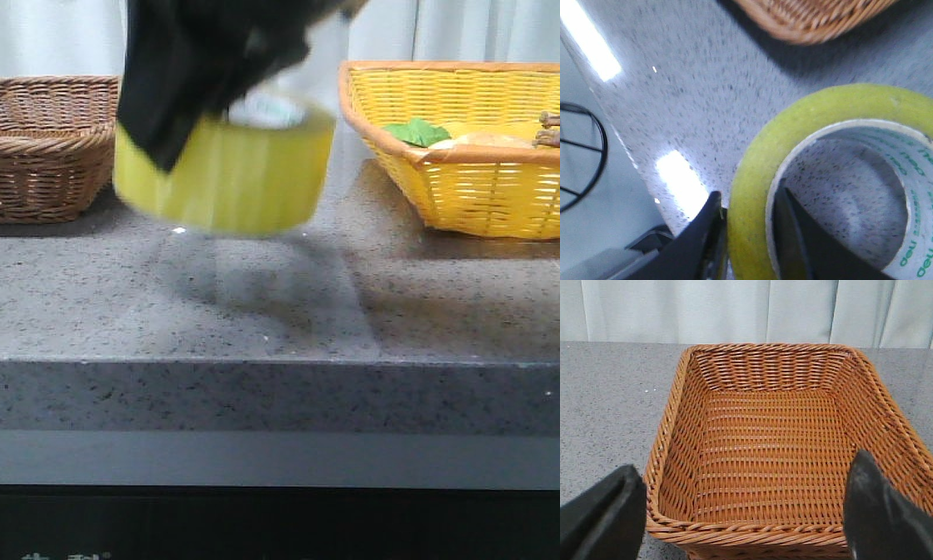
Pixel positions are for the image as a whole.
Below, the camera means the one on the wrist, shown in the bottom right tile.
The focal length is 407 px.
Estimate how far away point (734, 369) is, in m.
0.562
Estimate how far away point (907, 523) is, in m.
0.083
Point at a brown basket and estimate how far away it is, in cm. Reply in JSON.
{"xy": [803, 533], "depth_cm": 27.9}
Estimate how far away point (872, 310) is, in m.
0.710
